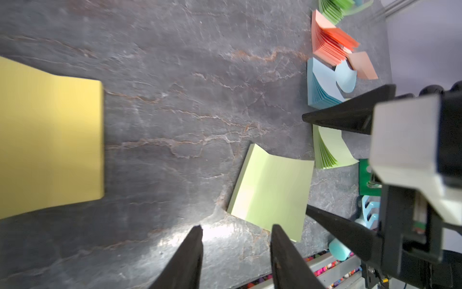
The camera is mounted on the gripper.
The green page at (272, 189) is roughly 71 mm across.
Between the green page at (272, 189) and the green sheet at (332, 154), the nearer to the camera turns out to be the green page.
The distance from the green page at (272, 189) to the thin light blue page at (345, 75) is 326 mm.
